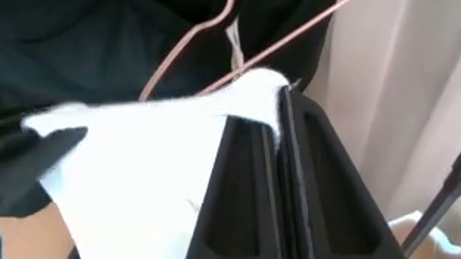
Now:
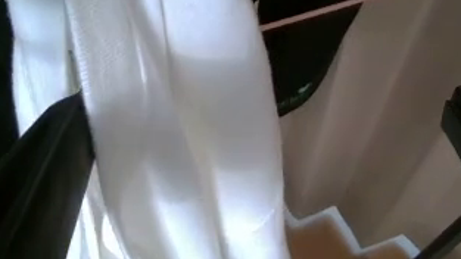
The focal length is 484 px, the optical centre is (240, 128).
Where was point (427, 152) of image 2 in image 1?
[424, 126]
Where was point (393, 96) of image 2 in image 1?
[388, 82]
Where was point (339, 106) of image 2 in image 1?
[337, 96]
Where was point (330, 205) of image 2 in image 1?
hidden
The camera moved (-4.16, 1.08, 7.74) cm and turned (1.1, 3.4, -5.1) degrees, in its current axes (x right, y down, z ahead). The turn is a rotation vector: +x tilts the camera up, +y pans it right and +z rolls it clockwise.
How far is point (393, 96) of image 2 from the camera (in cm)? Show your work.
In image 1: (388, 82)
Lens distortion: small
Corrected for the turn = (388, 82) rotated by (-1.1, -3.4, 5.1) degrees = (360, 104)
Disparity in x = 360 - 393 = -33 px
Pixels from centre = 360 - 240 = 120 px
Depth = (focal length * move right - pixels from centre * move ahead) / disparity = (484 * (-4.16) - 120 * 7.74) / (-33) = (-2013.44 - 928.8) / (-33) = -2942.24 / (-33) = 89.2 cm
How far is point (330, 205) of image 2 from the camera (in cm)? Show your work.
In image 1: hidden, so can't triangulate
Depth by eye: about 129.5 cm
